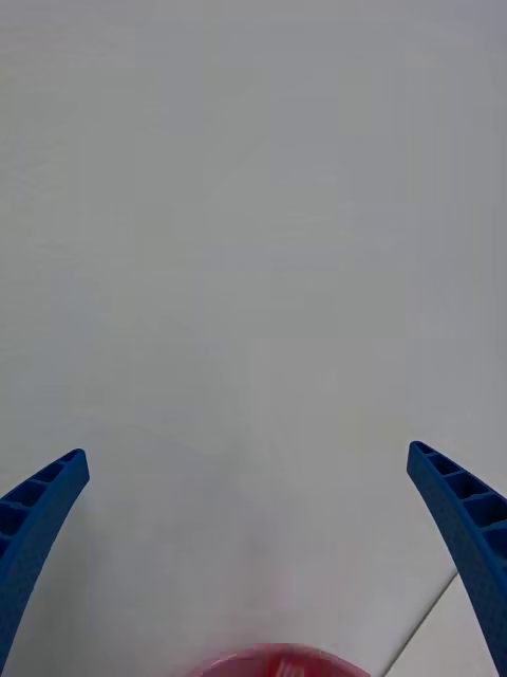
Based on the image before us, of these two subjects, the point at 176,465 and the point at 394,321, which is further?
the point at 394,321

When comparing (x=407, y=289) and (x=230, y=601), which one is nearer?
(x=230, y=601)

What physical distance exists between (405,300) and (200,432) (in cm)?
17.6

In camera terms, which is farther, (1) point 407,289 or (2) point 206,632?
(1) point 407,289

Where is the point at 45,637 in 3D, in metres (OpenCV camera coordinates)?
(-0.095, 0.137, 0.190)

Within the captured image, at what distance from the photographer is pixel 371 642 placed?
0.944ft

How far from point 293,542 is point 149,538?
3.81 inches

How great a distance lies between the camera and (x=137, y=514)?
0.676ft

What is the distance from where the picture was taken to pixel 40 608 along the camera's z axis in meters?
0.189

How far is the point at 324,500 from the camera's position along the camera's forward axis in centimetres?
27.0

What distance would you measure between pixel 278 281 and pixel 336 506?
0.503 feet

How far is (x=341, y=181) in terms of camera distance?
0.849 feet

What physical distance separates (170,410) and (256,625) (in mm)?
147

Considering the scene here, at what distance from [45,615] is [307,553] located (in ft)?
0.496

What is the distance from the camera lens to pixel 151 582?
0.210 m

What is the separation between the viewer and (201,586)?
0.226 metres

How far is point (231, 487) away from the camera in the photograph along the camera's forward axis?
23.1 cm

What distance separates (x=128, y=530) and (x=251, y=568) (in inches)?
3.38

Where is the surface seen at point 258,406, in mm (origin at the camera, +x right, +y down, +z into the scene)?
(4, 37, 235)

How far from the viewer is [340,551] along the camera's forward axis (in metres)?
0.277

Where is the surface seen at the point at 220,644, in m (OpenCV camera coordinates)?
(-0.018, 0.176, 0.239)
